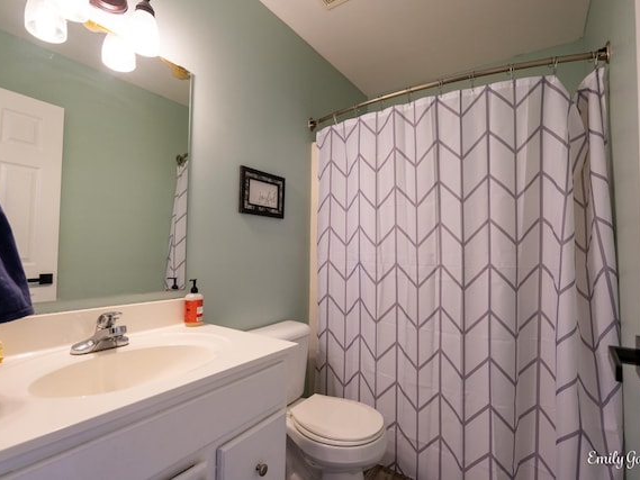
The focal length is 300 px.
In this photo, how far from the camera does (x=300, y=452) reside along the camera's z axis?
1295mm

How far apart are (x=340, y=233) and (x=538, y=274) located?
0.95 metres

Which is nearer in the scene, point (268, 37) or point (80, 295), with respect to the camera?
point (80, 295)

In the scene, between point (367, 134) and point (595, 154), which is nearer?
point (595, 154)

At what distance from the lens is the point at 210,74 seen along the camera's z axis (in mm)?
1361

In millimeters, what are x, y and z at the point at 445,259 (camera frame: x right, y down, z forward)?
(585, 88, 1355)

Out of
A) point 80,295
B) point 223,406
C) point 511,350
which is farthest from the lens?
point 511,350

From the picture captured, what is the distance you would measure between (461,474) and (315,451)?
27.2 inches

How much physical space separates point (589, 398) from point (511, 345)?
0.95 ft

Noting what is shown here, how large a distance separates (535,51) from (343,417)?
248 centimetres

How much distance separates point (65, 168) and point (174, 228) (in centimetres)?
39

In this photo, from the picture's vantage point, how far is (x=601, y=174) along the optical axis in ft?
3.40

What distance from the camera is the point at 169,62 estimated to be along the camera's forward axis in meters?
1.21

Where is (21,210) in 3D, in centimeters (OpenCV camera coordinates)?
(-86, -9, 90)

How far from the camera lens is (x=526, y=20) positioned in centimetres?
163

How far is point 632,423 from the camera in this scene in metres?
0.90

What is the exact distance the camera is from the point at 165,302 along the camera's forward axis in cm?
118

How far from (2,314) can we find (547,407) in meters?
1.69

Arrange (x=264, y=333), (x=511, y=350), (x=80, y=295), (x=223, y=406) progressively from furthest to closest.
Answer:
(x=264, y=333) > (x=511, y=350) > (x=80, y=295) > (x=223, y=406)

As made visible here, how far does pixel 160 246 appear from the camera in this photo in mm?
1204

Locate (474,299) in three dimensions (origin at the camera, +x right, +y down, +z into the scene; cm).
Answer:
(68, 26, 129)

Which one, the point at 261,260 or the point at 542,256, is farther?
the point at 261,260

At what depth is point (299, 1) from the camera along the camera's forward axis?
1562 millimetres
